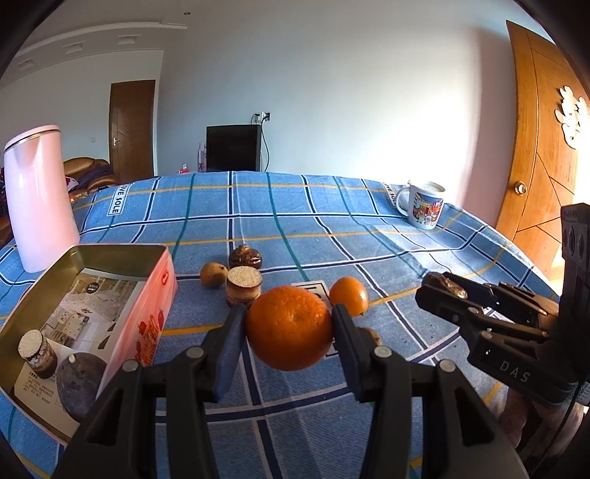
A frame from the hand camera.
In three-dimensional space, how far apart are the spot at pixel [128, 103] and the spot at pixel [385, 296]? approximately 458.3 cm
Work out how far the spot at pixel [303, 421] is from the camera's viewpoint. approximately 11.3 cm
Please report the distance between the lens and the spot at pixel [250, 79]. approximately 150.6 cm
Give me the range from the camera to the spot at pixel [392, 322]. approximately 19.9 cm
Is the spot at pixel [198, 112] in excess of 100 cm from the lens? yes
